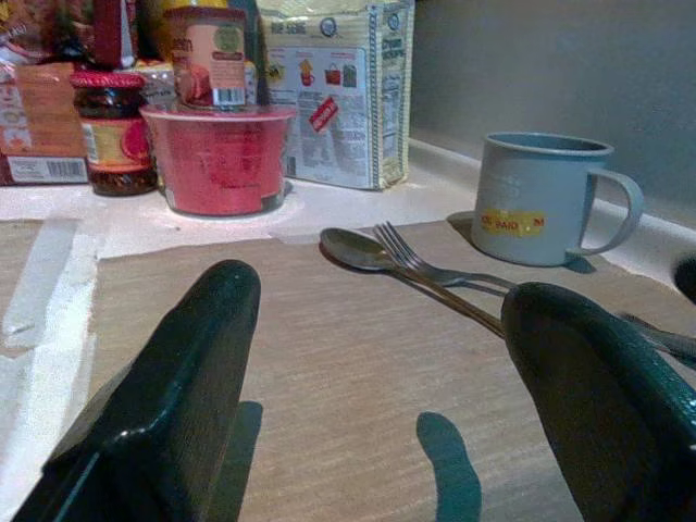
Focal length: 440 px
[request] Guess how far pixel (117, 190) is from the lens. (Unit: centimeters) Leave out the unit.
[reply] 40.7
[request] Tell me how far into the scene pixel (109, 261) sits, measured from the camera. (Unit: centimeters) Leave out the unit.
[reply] 28.0
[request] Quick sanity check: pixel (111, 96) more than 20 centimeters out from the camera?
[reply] Yes
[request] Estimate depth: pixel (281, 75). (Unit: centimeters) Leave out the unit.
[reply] 44.7
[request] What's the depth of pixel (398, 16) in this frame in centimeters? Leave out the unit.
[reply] 40.6
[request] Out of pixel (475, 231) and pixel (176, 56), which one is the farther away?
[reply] pixel (176, 56)
